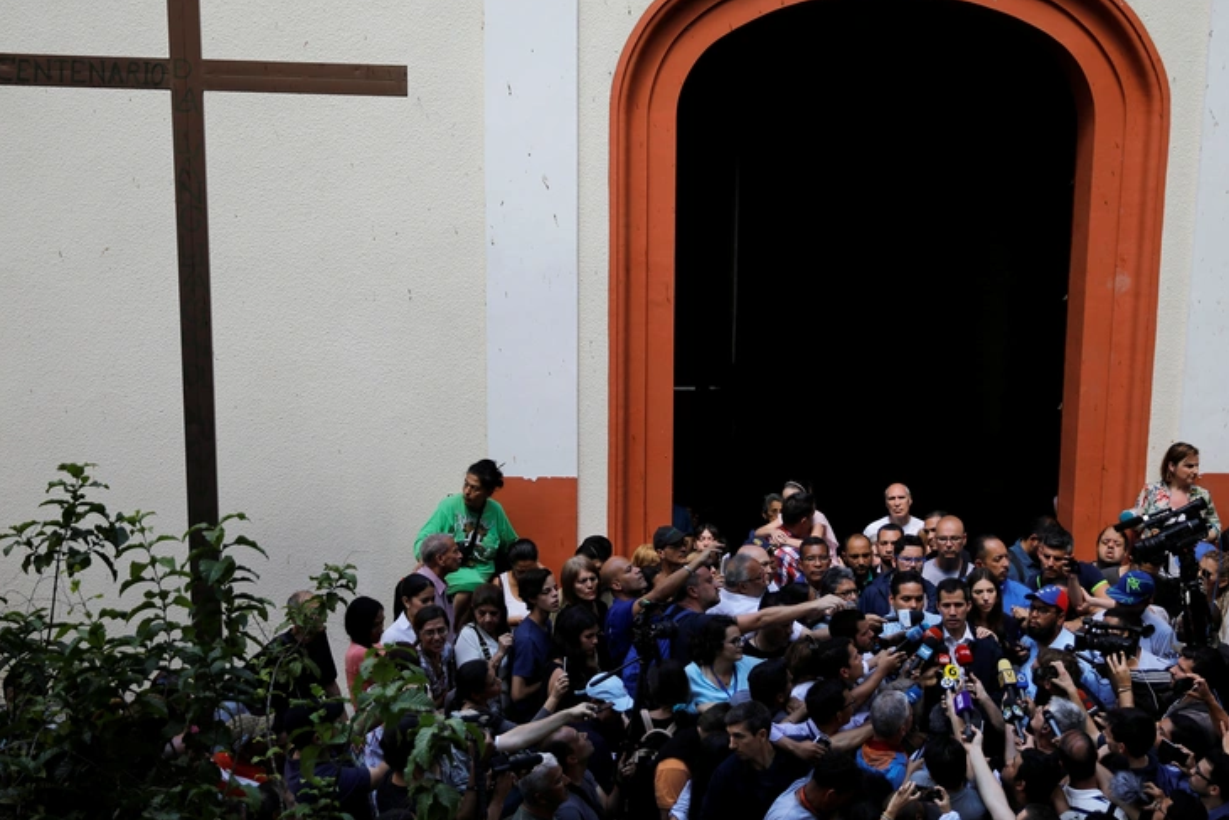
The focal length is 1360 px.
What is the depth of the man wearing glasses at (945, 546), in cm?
744.9
